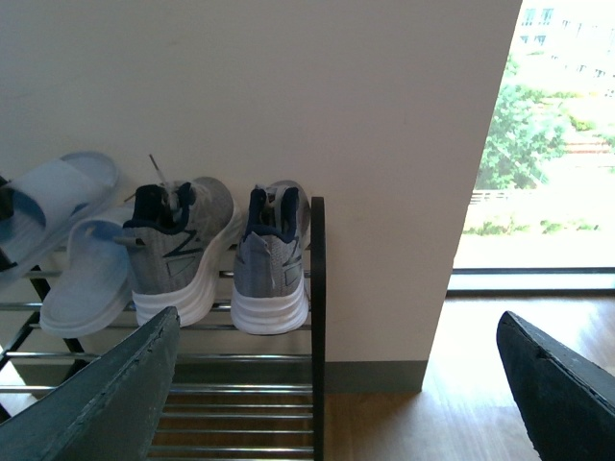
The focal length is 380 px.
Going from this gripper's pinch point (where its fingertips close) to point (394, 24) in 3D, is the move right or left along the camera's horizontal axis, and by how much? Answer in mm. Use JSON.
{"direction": "right", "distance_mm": 100}

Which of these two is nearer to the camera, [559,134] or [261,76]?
[261,76]

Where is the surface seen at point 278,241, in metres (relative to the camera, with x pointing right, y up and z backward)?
(-0.029, -0.006, -0.372)

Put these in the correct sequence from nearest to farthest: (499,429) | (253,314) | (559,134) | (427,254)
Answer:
(253,314)
(427,254)
(499,429)
(559,134)

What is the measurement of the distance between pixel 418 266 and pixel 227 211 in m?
0.37

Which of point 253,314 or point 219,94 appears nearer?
point 253,314

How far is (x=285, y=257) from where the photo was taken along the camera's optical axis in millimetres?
376

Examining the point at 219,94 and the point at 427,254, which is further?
the point at 427,254

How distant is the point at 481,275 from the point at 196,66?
109.3 centimetres

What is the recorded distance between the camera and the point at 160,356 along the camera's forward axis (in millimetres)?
86

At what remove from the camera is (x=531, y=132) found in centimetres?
105.7

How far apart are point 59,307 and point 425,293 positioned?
584 mm

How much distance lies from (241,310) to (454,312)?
88.3cm

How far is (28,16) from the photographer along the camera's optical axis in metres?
0.47

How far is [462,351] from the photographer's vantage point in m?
0.99

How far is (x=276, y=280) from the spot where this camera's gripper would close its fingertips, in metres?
0.28

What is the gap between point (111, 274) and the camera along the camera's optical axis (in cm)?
42.4

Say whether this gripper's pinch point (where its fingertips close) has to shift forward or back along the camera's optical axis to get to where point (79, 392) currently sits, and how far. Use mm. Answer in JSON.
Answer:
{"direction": "back", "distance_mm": 33}

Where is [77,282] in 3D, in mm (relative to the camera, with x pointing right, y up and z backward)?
(-254, -52, -418)

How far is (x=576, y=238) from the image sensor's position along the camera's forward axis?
4.185ft

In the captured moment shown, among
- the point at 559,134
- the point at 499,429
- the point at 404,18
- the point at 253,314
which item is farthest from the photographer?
the point at 559,134

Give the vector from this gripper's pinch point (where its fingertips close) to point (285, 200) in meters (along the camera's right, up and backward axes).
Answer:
(-0.034, 0.064, -0.353)

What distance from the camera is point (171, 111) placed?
0.54 m

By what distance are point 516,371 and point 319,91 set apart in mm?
489

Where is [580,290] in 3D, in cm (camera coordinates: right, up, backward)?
(85.5, -17.3, -118.7)

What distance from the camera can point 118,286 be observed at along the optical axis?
413 millimetres

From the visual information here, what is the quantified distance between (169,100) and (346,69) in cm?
24.6
